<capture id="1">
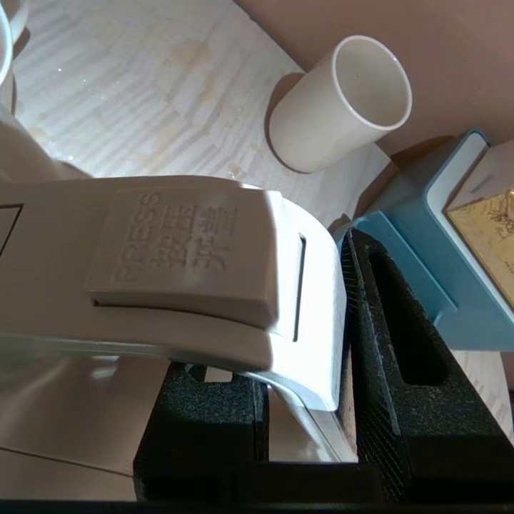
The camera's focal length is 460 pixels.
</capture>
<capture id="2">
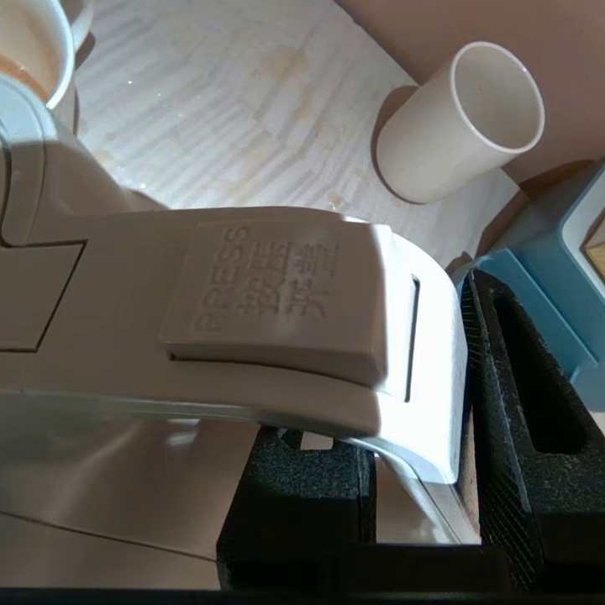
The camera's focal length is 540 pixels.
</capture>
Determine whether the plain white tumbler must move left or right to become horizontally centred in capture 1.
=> left
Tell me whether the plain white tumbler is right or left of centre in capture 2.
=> right
